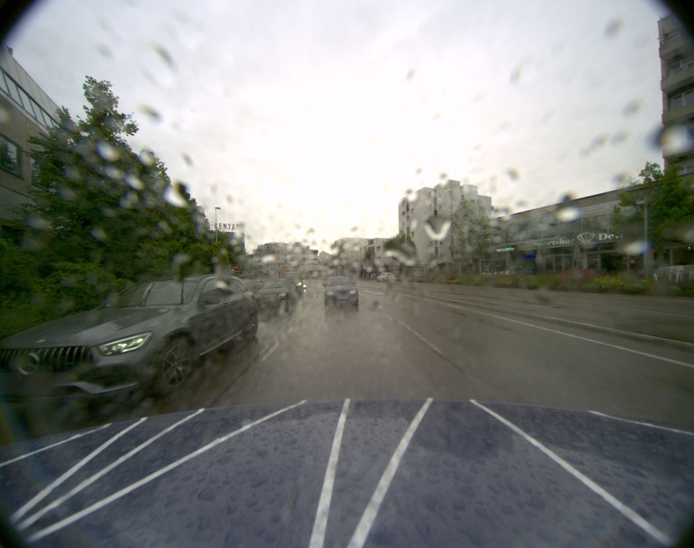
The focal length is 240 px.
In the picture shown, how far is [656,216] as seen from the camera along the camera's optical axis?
16770 mm

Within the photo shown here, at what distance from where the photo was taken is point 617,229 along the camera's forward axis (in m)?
18.5

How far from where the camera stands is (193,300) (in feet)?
16.0

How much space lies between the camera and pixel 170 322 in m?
3.77

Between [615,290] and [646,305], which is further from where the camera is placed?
[615,290]

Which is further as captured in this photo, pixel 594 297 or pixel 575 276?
pixel 575 276

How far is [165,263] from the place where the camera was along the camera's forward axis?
32.5ft

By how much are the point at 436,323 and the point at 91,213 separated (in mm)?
16498

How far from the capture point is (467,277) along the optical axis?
2332 centimetres

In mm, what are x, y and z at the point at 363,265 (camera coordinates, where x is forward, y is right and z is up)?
(60209, 3726, 2879)

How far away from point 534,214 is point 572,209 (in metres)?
3.61

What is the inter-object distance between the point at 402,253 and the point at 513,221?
19.5m

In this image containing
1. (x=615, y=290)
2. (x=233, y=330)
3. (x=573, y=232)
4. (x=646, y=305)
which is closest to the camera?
(x=233, y=330)

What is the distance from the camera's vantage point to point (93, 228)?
12386mm

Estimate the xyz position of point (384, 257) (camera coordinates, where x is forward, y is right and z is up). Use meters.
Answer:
(61.36, 9.12, 4.81)

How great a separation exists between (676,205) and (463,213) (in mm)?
15914

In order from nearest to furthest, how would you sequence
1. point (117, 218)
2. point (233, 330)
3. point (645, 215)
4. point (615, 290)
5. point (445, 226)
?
point (233, 330) < point (615, 290) < point (117, 218) < point (645, 215) < point (445, 226)

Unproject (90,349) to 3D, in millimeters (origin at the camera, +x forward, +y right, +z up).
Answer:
(2724, -2886, -811)

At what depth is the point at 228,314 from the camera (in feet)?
16.6

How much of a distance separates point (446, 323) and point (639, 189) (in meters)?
19.4

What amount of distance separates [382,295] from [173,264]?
39.8 feet

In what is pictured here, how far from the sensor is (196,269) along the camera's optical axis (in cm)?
1304
